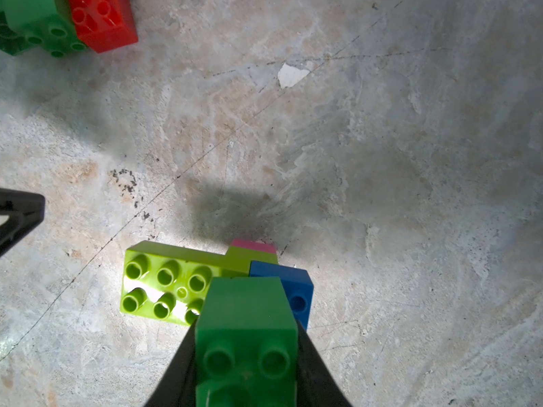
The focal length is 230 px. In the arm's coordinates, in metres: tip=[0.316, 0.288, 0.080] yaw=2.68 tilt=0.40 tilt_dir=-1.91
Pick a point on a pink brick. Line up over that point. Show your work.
Pink brick: pixel (253, 246)
Spot straight below the gripper: (242, 331)
Error right in the picture ≈ 0.005 m
Error up in the picture ≈ 0.018 m
Picture right, in the arm's axes = (cos(yaw), sin(yaw)) = (cos(2.68), sin(2.68)) = (-0.895, 0.445)
Picture up, in the arm's axes = (-sin(yaw), cos(yaw)) = (-0.445, -0.895)
Move = error right * picture right + error up * picture up = 0.005 * (-0.895, 0.445) + 0.018 * (-0.445, -0.895) = (-0.012, -0.014) m
New position = tip + move = (0.316, 0.288) + (-0.012, -0.014) = (0.304, 0.274) m
Length of the move = sqrt((-0.012)^2 + (-0.014)^2) = 0.018 m
Lined up before the move (within 0.02 m)? 0.018 < 0.02, so yes
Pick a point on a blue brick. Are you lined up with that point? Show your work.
Blue brick: pixel (297, 292)
Spot straight below the gripper: (242, 331)
Error right in the picture ≈ 0.026 m
Error up in the picture ≈ 0.008 m
Picture right, in the arm's axes = (cos(yaw), sin(yaw)) = (cos(2.68), sin(2.68)) = (-0.895, 0.445)
Picture up, in the arm's axes = (-sin(yaw), cos(yaw)) = (-0.445, -0.895)
Move = error right * picture right + error up * picture up = 0.026 * (-0.895, 0.445) + 0.008 * (-0.445, -0.895) = (-0.027, 0.004) m
New position = tip + move = (0.316, 0.288) + (-0.027, 0.004) = (0.289, 0.292) m
Length of the move = sqrt((-0.027)^2 + 0.004^2) = 0.027 m
Lined up (within 0.02 m)? 0.027 >= 0.02, so no
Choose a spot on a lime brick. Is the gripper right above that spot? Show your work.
Lime brick: pixel (163, 282)
Spot straight below the gripper: (242, 331)
Error right in the picture ≈ -0.041 m
Error up in the picture ≈ 0.010 m
Picture right, in the arm's axes = (cos(yaw), sin(yaw)) = (cos(2.68), sin(2.68)) = (-0.895, 0.445)
Picture up, in the arm's axes = (-sin(yaw), cos(yaw)) = (-0.445, -0.895)
Move = error right * picture right + error up * picture up = -0.041 * (-0.895, 0.445) + 0.010 * (-0.445, -0.895) = (0.032, -0.027) m
New position = tip + move = (0.316, 0.288) + (0.032, -0.027) = (0.348, 0.261) m
Length of the move = sqrt(0.032^2 + (-0.027)^2) = 0.042 m
Lined up (within 0.02 m)? 0.042 >= 0.02, so no
